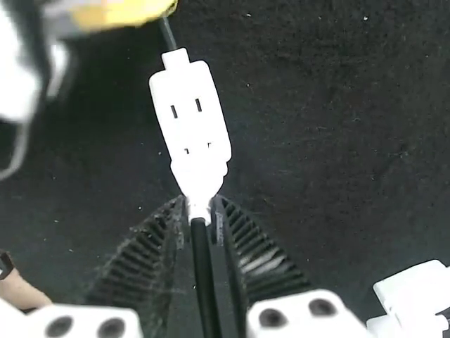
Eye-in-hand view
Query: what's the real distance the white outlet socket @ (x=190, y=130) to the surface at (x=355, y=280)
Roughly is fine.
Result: Roughly 171 mm.
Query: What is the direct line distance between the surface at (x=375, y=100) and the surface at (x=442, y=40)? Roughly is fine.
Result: Roughly 44 mm.
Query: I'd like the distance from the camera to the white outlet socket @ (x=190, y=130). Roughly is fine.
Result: Roughly 144 mm.
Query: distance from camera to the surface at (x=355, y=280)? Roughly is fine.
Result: Roughly 230 mm.
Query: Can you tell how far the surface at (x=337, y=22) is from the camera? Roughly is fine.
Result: Roughly 159 mm.
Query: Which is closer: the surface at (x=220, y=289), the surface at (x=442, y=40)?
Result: The surface at (x=442, y=40).
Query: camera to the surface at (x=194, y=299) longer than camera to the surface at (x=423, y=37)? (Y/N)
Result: Y.
